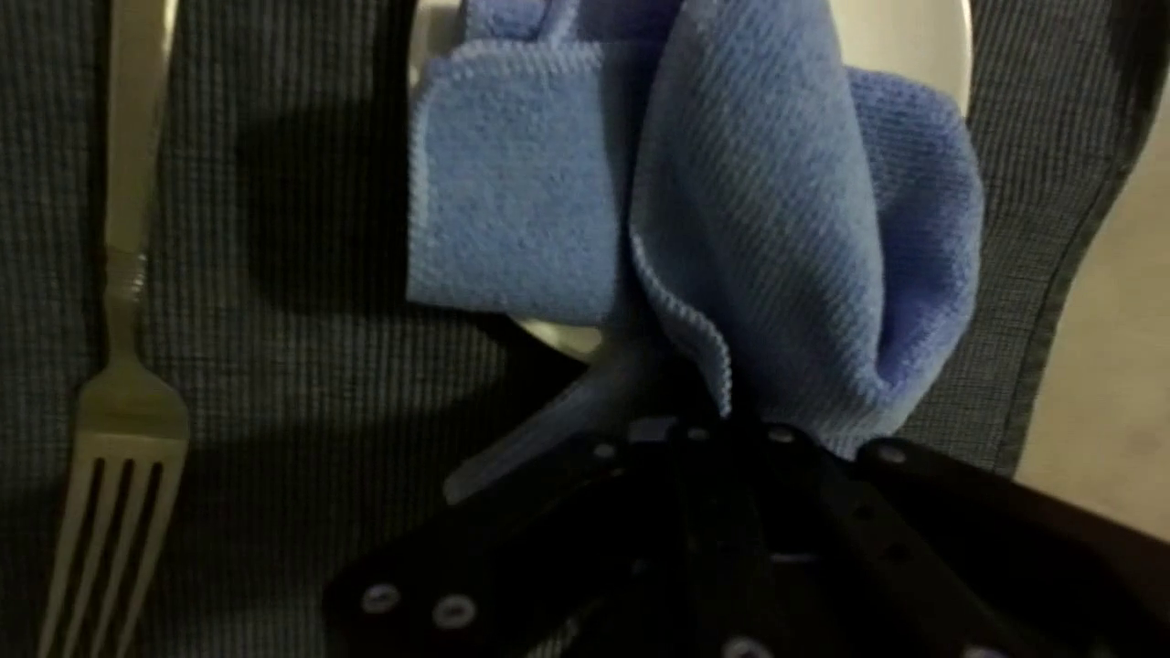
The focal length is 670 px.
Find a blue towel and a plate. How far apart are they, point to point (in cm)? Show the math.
Blue towel: at (692, 153), depth ≈ 13.2 cm
Plate: at (903, 35), depth ≈ 17.0 cm
Gap across the image ≈ 7.2 cm
Depth gap = 17.0 - 13.2 = 3.8 cm
Straight-line distance = √(gap across the image² + depth gap²) = √(7.2² + 3.8²) = 8.1 cm
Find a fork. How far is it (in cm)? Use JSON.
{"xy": [132, 409], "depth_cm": 16.7}
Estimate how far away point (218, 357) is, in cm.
17.2
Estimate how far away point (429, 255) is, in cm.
13.9
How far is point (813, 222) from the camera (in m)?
0.129
